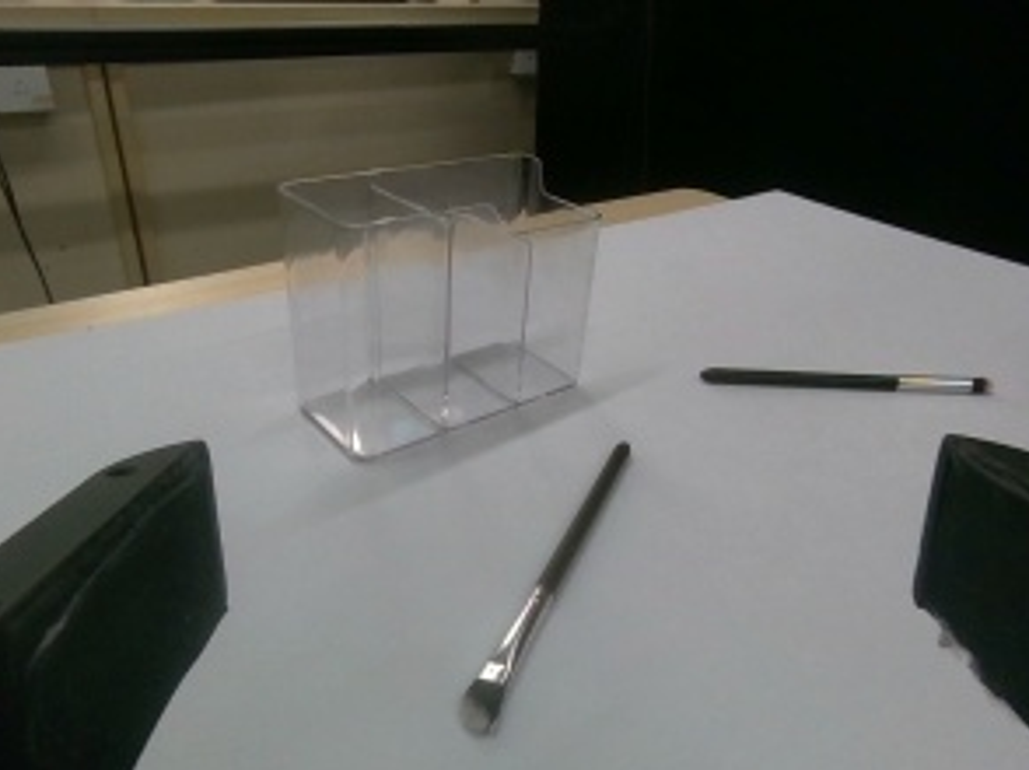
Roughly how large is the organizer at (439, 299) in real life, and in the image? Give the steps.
True size ≈ 13.3 cm
Opposite edges: (291, 324), (589, 286)
Size in the image = sqrt((589 - 291)^2 + (324 - 286)^2) = 300 px
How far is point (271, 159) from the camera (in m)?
1.528
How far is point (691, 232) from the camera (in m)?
0.595
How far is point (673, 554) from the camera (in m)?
0.276
